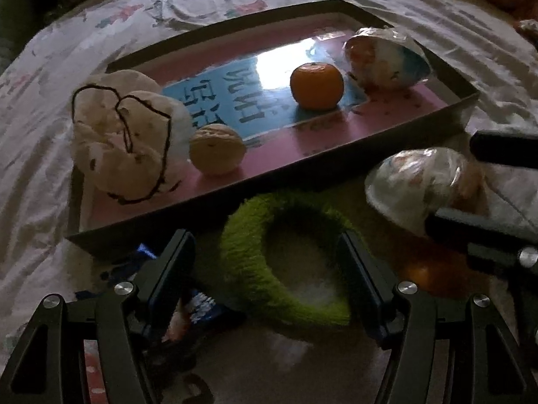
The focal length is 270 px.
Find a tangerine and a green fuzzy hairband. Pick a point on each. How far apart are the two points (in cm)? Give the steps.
Tangerine: at (317, 86), depth ≈ 18.1 cm
Green fuzzy hairband: at (250, 275), depth ≈ 10.5 cm
Difference in the image plane ≈ 10.9 cm
Depth difference = 18.1 - 10.5 = 7.6 cm
Distance = sqrt(difference in the image plane^2 + depth difference^2) = sqrt(10.9^2 + 7.6^2) = 13.3 cm
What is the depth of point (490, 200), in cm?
13.5
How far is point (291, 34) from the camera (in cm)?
28.4
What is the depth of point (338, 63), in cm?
23.9
